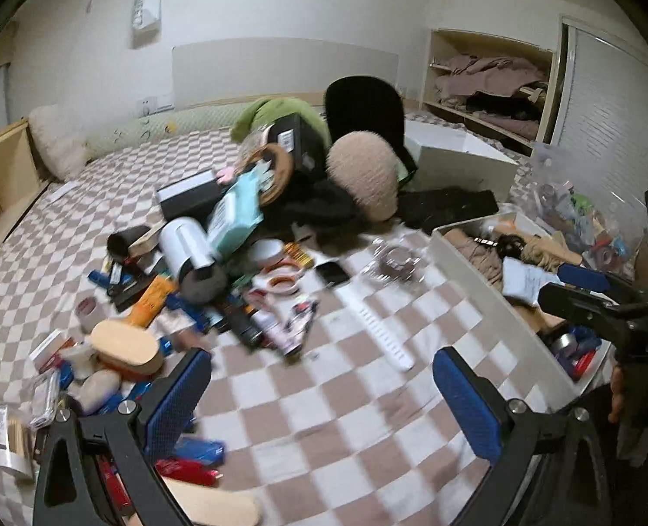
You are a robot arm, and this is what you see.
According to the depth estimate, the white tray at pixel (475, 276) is 304 millimetres from the camera.
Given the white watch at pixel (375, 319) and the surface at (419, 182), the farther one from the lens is the surface at (419, 182).
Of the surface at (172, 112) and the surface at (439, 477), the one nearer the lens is the surface at (439, 477).
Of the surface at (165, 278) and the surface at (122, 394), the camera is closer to the surface at (122, 394).
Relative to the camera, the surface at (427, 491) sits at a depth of 146 millimetres.
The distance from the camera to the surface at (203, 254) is 275 millimetres.
